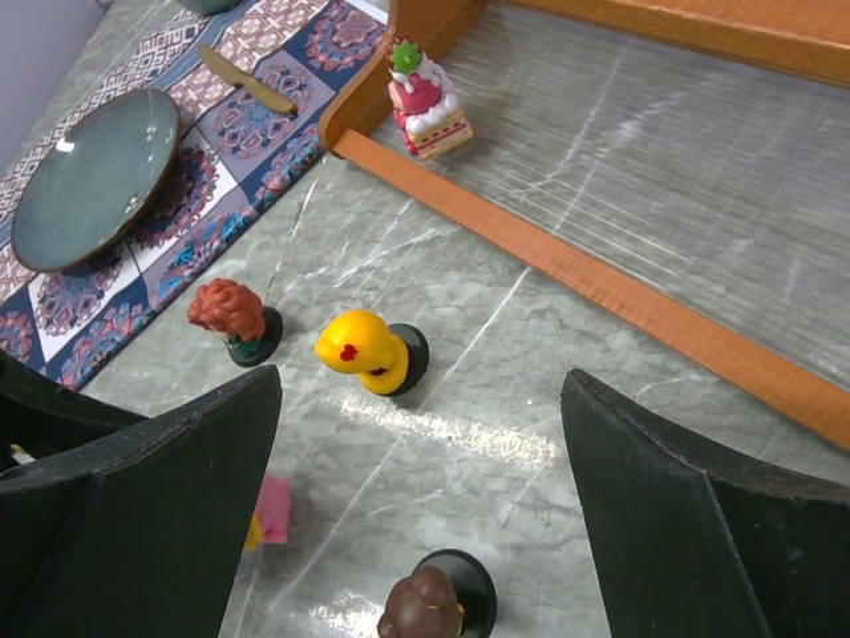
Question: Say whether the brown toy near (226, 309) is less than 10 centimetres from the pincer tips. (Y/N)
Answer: N

